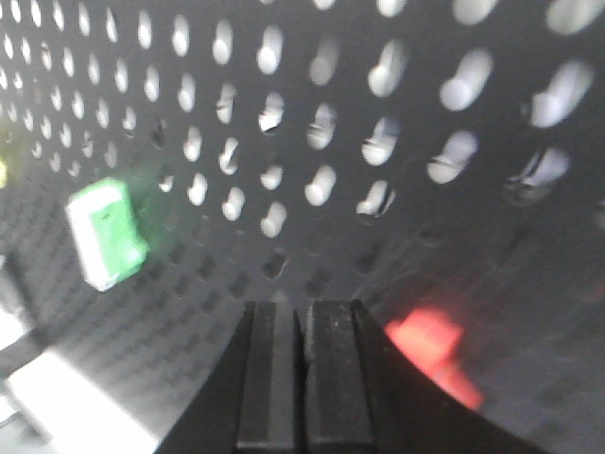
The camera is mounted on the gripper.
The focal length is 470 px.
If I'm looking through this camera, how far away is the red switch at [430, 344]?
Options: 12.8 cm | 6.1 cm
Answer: 12.8 cm
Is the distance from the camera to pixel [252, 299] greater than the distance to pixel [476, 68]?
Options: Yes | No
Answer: Yes
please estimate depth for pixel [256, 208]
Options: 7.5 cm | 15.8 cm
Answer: 15.8 cm
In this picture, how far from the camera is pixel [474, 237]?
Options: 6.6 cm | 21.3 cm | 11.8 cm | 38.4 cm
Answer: 11.8 cm
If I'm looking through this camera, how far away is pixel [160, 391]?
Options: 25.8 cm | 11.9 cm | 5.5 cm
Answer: 25.8 cm
